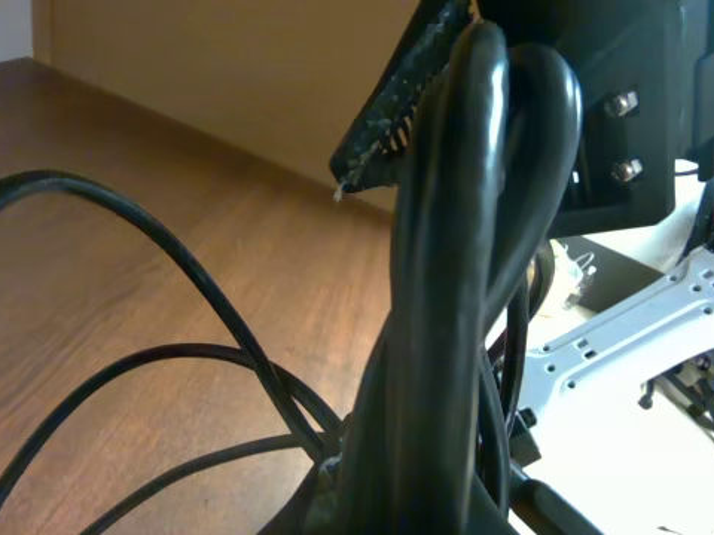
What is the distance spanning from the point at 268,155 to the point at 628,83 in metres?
0.823

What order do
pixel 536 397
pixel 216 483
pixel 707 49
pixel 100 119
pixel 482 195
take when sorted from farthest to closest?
pixel 100 119 → pixel 216 483 → pixel 536 397 → pixel 707 49 → pixel 482 195

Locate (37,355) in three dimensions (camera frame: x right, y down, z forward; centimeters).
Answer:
(-27.6, 7.7, 44.5)

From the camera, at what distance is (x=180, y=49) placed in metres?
0.823

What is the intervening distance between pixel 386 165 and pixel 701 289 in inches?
10.98

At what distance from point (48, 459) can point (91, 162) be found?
0.444m

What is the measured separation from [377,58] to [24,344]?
602 mm

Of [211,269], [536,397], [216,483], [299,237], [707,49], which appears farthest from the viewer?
[299,237]

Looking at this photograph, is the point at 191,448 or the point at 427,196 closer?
the point at 427,196

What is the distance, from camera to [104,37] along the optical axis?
0.838 metres

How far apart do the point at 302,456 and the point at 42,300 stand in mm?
291

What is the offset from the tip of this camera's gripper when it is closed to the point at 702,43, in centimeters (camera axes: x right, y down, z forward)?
(8.0, -9.1, 2.0)

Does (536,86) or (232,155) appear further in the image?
(232,155)

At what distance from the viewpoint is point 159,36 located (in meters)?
0.819

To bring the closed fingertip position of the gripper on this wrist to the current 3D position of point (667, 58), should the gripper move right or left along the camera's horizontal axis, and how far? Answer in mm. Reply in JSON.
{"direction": "right", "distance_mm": 66}

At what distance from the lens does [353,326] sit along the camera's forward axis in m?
0.619

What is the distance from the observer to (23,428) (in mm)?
393

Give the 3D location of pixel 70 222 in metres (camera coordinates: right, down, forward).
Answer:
(-0.330, -0.053, 0.591)

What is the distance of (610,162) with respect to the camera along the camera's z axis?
0.419 ft

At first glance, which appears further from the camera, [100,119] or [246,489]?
[100,119]

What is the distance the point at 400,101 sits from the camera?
17.0cm

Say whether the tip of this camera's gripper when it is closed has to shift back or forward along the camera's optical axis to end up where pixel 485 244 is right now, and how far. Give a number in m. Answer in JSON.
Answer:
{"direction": "back", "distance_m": 0.034}

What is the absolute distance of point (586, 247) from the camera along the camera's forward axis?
93.14 inches

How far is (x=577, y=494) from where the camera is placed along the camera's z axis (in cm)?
159.4

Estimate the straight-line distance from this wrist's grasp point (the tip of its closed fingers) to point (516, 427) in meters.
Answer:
0.277

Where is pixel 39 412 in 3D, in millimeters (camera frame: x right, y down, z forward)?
(-251, 116, 407)

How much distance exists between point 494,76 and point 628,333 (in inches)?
13.07
